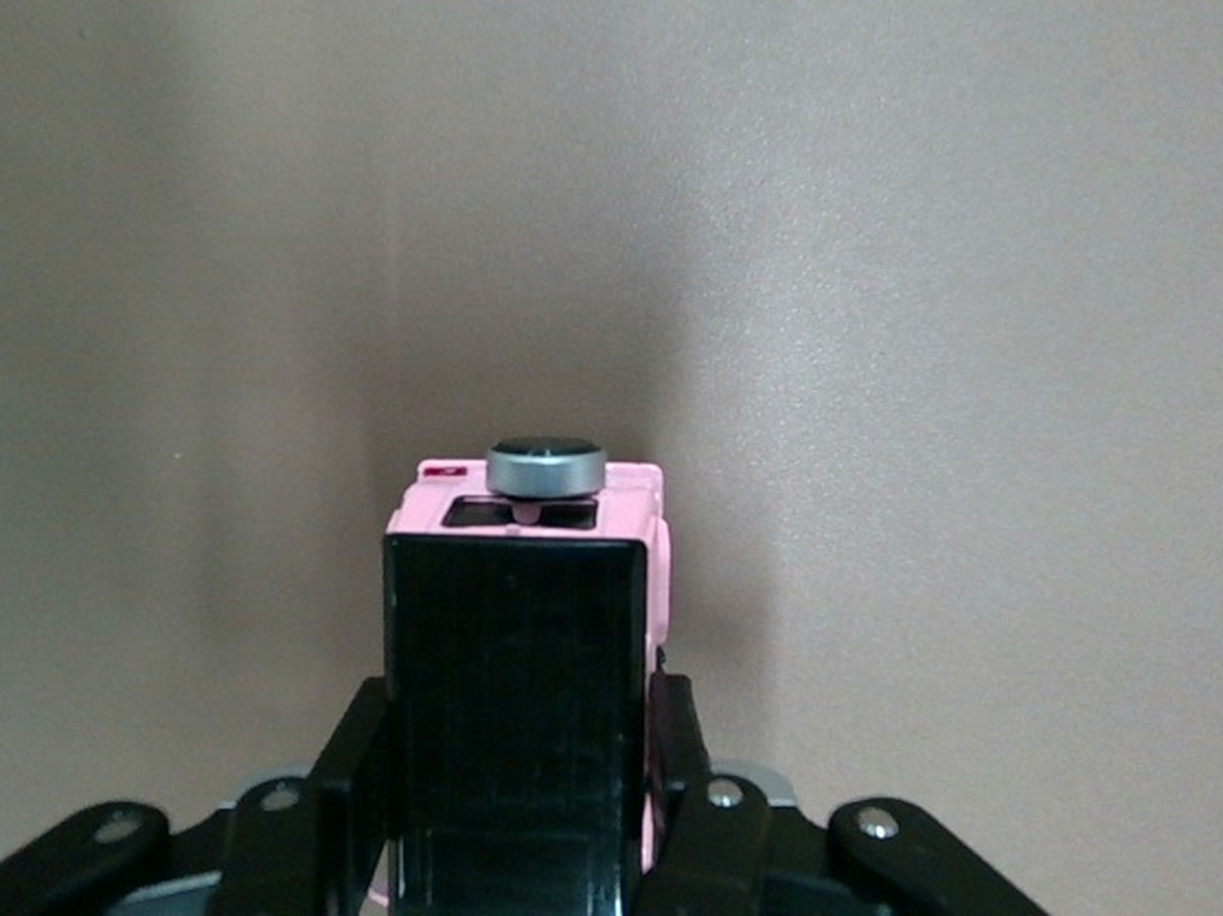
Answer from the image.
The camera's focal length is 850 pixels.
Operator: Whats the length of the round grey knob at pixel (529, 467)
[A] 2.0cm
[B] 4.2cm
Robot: [A] 2.0cm
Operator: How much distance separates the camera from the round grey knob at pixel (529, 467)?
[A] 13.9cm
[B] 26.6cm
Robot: [A] 13.9cm
